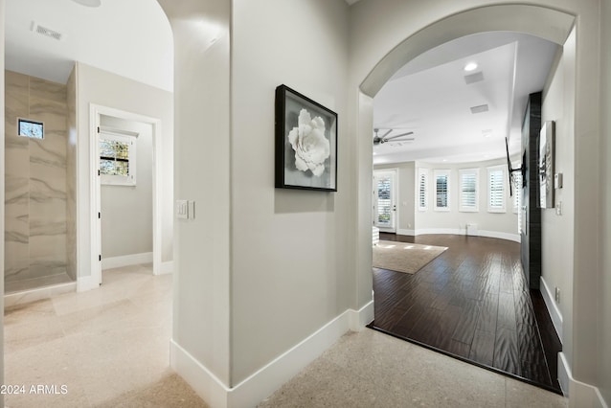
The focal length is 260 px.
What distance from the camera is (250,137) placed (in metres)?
1.42

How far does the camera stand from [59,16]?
7.97 ft

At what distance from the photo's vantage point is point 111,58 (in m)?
3.14

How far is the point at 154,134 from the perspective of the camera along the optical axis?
394cm

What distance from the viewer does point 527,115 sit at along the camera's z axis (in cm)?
357

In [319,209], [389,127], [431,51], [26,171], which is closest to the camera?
[319,209]

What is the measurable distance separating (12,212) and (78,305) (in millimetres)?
1644

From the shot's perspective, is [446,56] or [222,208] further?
[446,56]

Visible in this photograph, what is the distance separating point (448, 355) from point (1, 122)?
2.75 metres

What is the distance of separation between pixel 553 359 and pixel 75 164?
16.7ft

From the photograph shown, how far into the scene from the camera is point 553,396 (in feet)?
4.84

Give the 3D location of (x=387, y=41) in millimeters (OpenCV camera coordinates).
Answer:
(637, -1265, 2023)

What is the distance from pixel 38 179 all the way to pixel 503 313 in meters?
5.72

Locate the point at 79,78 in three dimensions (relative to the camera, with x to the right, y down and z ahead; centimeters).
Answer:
(-279, -155, 320)

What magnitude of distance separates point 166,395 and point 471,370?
191 centimetres

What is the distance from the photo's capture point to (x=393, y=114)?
4974 millimetres

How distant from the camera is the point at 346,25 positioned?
7.33ft

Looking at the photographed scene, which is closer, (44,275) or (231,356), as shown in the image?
(231,356)

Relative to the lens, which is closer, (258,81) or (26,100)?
(258,81)

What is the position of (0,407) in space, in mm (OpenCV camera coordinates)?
(-1159, 772, 988)

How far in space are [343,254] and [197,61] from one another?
1.72 metres

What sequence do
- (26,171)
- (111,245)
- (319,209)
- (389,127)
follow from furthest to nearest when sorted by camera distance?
(389,127)
(111,245)
(26,171)
(319,209)

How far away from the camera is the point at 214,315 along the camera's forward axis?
141 centimetres
